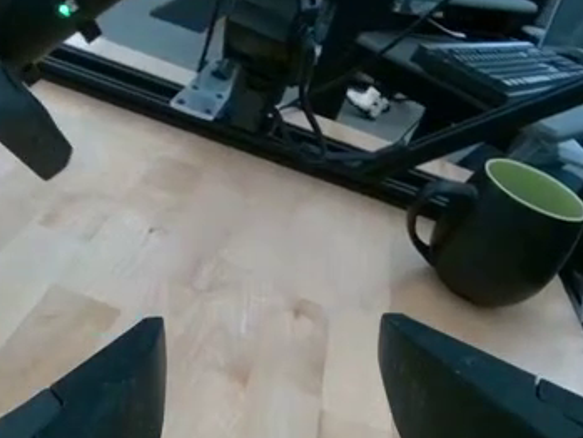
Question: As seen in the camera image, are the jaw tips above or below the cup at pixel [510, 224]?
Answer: below

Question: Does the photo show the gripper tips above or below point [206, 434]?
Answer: above

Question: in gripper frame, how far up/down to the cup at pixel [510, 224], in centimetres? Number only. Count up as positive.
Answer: -7.5

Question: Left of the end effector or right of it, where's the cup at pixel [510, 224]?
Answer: right

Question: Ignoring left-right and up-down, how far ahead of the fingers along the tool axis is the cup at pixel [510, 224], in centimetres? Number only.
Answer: 29.4

